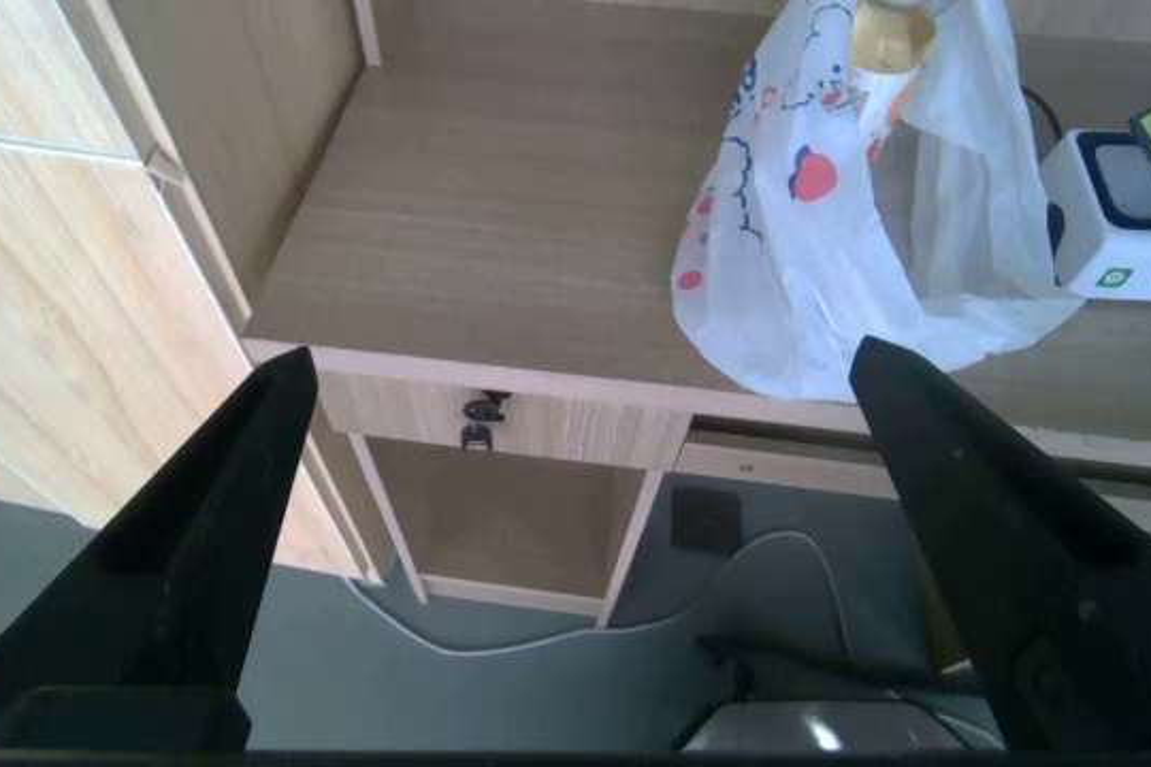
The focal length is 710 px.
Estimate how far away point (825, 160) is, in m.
0.38
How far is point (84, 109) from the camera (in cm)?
40.3
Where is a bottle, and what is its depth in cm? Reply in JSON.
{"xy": [872, 84], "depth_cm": 46.7}
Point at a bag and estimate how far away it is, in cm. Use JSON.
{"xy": [811, 269], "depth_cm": 39.5}
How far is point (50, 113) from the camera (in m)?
0.41
